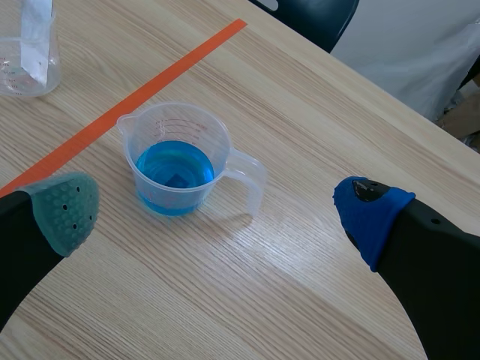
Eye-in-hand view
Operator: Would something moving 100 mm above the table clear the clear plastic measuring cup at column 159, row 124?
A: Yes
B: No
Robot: A: Yes
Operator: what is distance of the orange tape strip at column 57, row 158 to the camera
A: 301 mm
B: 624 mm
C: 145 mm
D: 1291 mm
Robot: A: 301 mm
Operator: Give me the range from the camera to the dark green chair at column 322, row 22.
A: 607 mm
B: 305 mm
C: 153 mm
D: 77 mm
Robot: A: 607 mm
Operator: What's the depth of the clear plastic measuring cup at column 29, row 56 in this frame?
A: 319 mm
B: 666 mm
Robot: A: 319 mm
